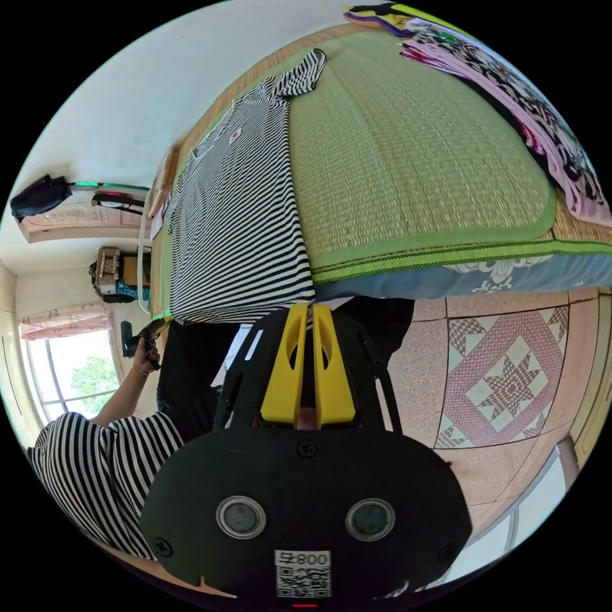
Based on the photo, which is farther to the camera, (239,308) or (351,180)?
(239,308)

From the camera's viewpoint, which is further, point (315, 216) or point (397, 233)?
point (315, 216)

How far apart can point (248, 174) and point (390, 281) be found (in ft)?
0.989

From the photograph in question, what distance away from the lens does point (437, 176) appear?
0.113m

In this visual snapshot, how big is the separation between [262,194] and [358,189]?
0.157m

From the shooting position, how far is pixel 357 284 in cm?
18.6

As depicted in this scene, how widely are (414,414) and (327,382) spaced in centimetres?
81.9

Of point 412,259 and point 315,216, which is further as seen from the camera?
point 315,216

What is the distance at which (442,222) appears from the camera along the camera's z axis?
0.391ft

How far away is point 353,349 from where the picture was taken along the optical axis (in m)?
0.084

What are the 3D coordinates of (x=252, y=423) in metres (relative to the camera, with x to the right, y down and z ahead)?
(-0.019, 0.041, 0.056)

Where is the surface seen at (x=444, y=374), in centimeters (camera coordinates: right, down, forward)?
(52.9, 24.3, 53.8)

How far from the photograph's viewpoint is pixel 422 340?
1.916ft

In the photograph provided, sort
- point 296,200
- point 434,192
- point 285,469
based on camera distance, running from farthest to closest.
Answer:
point 296,200 → point 434,192 → point 285,469

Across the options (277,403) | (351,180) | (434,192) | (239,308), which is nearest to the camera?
(277,403)

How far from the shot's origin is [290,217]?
0.205 metres

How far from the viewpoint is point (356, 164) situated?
0.157 metres

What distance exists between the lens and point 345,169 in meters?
0.164

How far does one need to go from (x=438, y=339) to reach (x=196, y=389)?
2.686ft

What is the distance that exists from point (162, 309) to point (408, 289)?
89.9cm

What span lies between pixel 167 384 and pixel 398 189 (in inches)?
25.67

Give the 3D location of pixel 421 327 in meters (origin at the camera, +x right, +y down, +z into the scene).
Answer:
(0.430, 0.061, 0.586)

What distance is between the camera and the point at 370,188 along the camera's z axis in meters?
0.151
